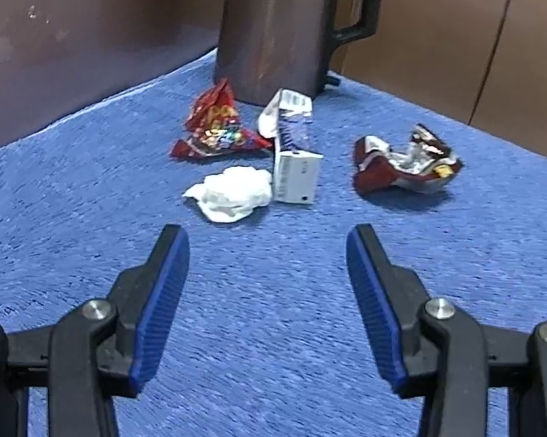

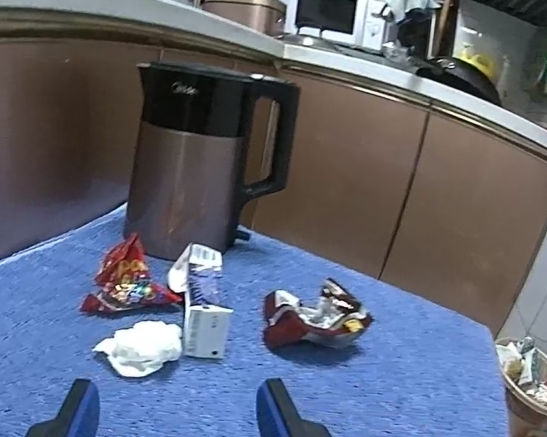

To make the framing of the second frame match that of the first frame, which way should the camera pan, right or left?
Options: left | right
left
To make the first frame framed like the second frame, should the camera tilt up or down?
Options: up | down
up
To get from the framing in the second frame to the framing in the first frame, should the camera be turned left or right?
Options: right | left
left
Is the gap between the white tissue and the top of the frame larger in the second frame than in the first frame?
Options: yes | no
yes
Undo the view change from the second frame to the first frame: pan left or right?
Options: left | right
right
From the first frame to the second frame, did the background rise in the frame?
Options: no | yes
no
